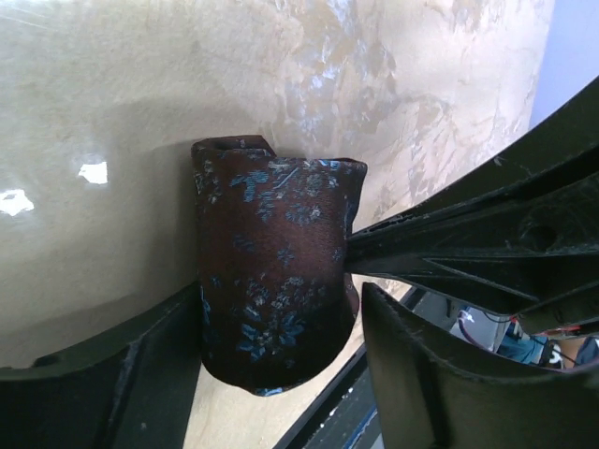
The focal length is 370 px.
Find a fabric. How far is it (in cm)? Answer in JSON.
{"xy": [275, 215], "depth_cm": 10.3}
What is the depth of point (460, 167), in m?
0.377
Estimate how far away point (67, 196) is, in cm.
10.3
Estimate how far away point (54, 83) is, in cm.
9.4
